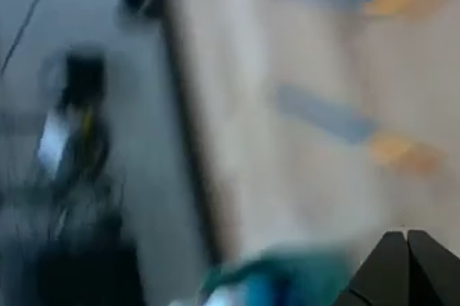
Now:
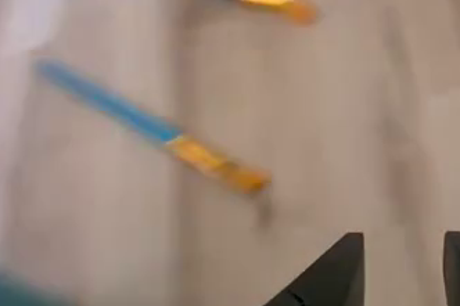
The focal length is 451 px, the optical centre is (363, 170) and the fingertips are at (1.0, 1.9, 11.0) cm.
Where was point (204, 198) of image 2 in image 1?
[397, 177]
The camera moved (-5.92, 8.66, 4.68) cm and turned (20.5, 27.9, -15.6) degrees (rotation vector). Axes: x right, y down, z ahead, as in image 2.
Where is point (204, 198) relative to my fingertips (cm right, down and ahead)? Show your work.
Match in image 1: (397, 177)
Lens distortion: small
Without the rotation = (397, 177) rotated by (-20.5, -27.9, 15.6) degrees = (130, 334)
Disparity in y = 334 - 198 = 136 px
Pixels from centre = 334 - 170 = 164 px
Depth = (focal length * move down - pixels from centre * move ahead) / disparity = (451 * 8.66 - 164 * 4.68) / 136 = (3905.66 - 767.52) / 136 = 3138.14 / 136 = 23.1 cm
Right of the camera = (x - centre x) * depth / focal length = (204 - 363) * 23.1 / 451 = -8.1 cm
Down from the camera = (y - centre y) * depth / focal length = (198 - 170) * 23.1 / 451 = 1.4 cm
Offset = (right, down, depth) - fingertips = (-8.1, 1.4, 23.1) - (1.0, 1.9, 11.0) = (-9.1, -0.5, 12.1) cm
Is that point where the fingertips would close? no
